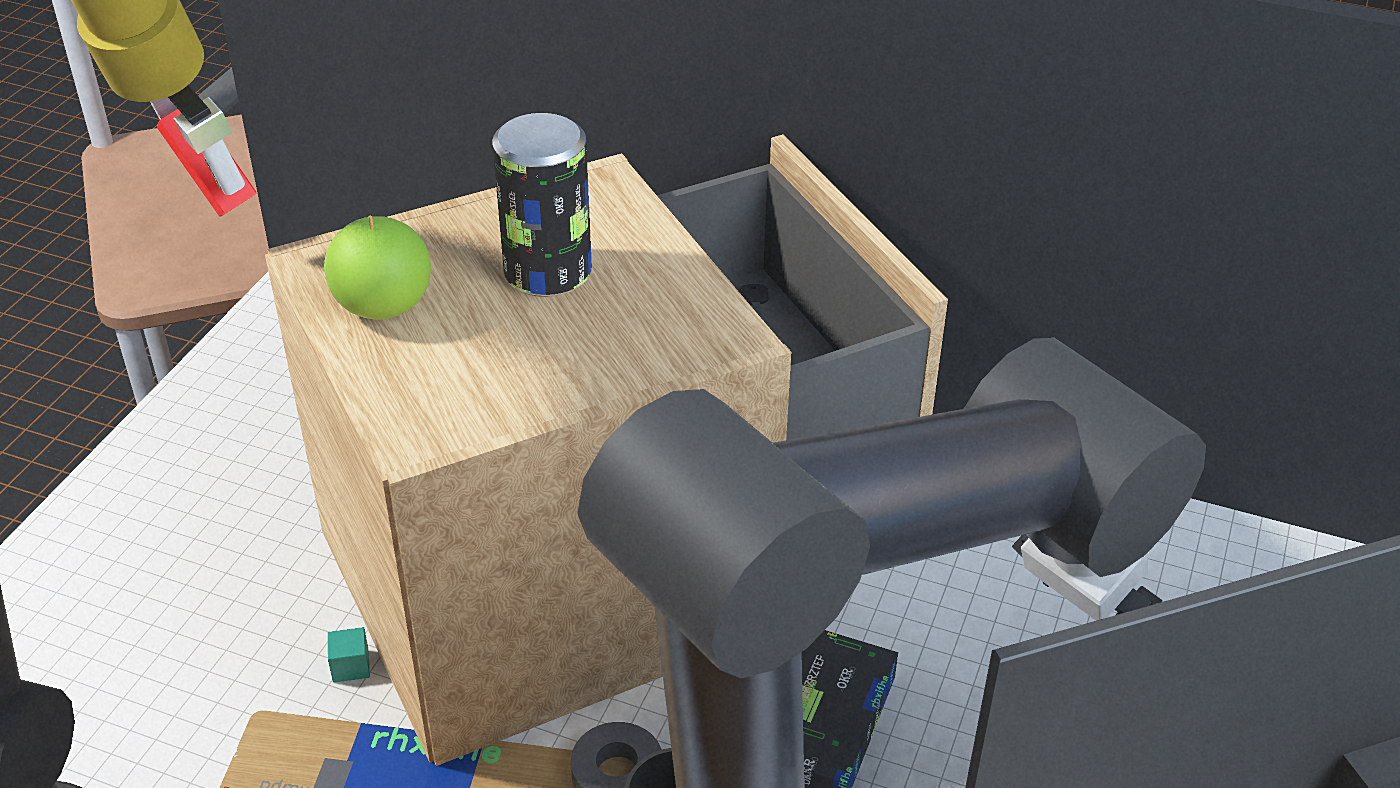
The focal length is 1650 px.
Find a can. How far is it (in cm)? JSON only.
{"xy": [543, 203], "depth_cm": 116.1}
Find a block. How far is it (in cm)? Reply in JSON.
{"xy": [348, 654], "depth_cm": 131.9}
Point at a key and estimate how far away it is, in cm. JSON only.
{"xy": [755, 295], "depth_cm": 145.3}
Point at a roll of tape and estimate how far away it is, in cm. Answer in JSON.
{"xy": [606, 748], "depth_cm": 127.0}
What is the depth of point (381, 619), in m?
1.279
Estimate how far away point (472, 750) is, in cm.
128.3
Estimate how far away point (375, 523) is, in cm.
115.7
